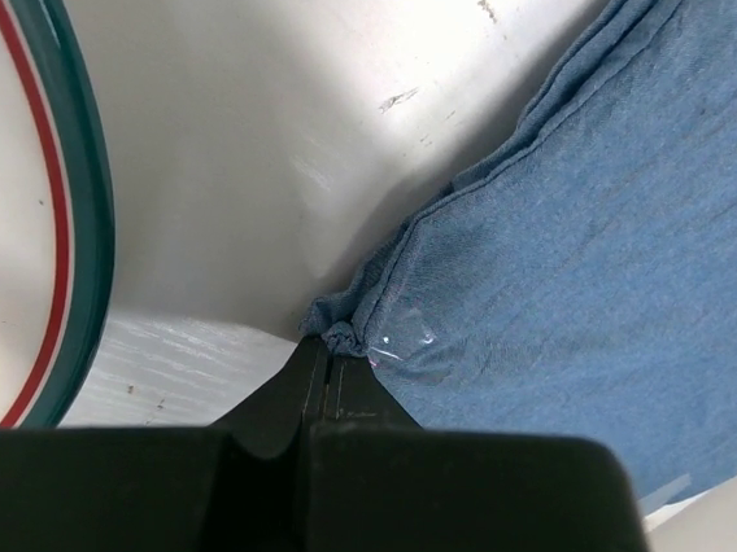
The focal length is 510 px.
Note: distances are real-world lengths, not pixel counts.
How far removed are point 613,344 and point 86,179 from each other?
0.201 m

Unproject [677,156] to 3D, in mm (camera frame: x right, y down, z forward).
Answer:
(90, -35, 151)

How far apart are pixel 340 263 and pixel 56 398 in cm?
7.1

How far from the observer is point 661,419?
30.9 centimetres

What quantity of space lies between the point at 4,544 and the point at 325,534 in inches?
0.75

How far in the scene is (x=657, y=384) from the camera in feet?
0.867

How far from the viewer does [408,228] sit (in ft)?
0.431

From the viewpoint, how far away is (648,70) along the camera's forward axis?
0.408 ft

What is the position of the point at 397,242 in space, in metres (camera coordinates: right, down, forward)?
(0.008, -0.009, 0.134)

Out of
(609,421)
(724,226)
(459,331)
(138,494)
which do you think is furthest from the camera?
(609,421)

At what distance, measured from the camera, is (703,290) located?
8.45 inches

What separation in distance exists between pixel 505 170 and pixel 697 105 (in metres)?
0.059

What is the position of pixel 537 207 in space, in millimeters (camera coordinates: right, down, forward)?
(46, -19, 140)

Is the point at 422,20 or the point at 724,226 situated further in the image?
the point at 724,226

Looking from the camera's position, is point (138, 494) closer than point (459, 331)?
Yes

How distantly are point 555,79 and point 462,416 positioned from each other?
12.9cm

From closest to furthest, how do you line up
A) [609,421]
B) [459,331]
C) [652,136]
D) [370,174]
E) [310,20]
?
[310,20] → [370,174] → [652,136] → [459,331] → [609,421]

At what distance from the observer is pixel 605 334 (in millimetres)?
202

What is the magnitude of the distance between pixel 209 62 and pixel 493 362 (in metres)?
0.135

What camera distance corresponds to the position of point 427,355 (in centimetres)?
16.4

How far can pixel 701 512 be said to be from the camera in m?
0.738

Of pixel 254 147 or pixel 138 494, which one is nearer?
pixel 138 494

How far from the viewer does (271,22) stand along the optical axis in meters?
0.090
